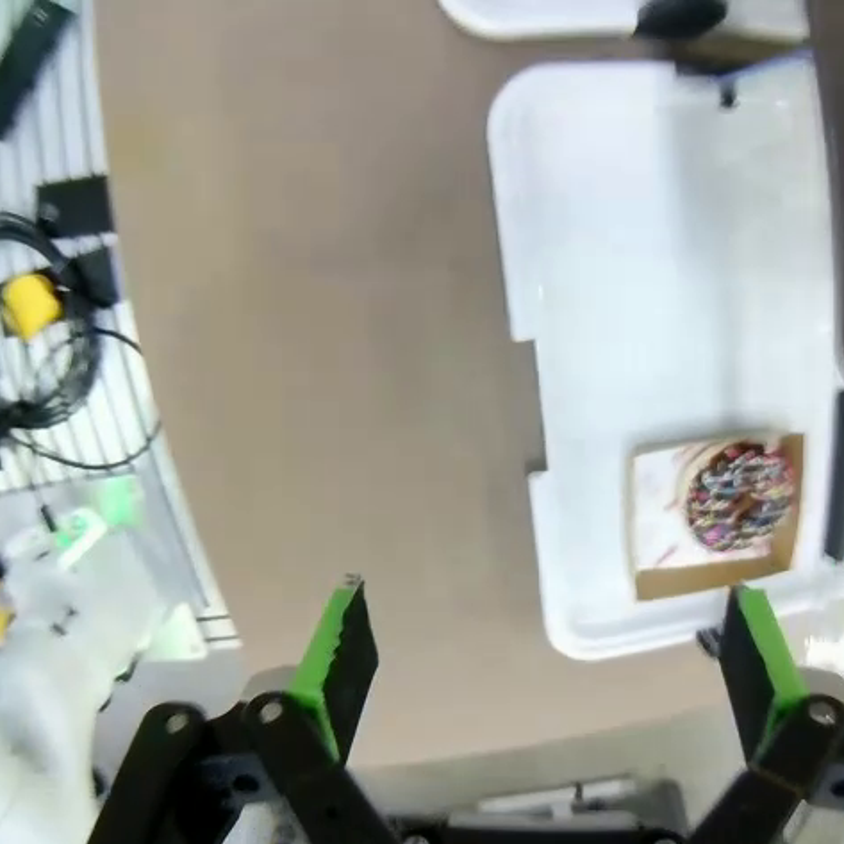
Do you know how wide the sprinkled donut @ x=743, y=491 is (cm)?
9.0 cm
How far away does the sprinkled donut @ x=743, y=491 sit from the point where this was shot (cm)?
46.2 cm
